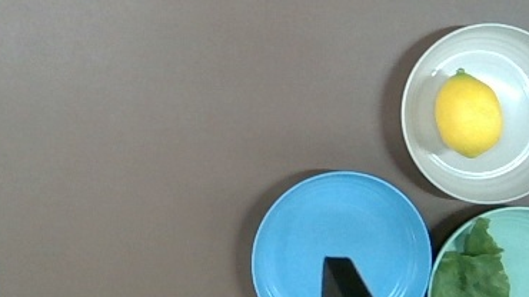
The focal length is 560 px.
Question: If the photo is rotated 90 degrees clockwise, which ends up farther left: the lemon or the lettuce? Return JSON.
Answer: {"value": "the lettuce"}

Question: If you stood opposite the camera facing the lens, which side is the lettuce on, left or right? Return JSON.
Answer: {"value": "left"}

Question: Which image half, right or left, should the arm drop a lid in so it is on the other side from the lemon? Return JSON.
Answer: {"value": "left"}

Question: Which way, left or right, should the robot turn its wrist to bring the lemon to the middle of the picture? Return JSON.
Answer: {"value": "right"}

